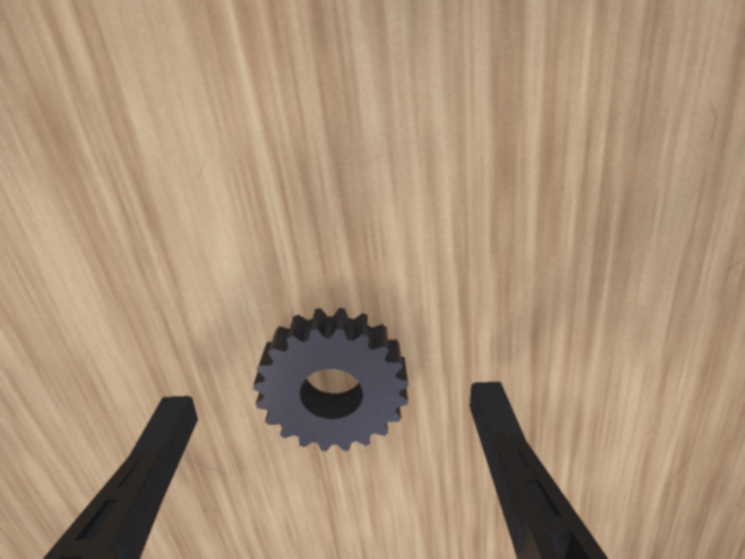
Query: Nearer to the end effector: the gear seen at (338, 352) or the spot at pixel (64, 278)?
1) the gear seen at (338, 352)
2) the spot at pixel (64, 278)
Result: 1) the gear seen at (338, 352)
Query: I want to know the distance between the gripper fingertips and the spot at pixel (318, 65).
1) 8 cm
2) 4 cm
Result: 1) 8 cm
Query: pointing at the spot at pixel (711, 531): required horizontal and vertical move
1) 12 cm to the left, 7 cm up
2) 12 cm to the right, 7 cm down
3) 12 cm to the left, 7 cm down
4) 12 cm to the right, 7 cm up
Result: 2) 12 cm to the right, 7 cm down
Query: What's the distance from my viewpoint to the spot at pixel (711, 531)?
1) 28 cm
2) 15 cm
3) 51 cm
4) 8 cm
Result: 2) 15 cm
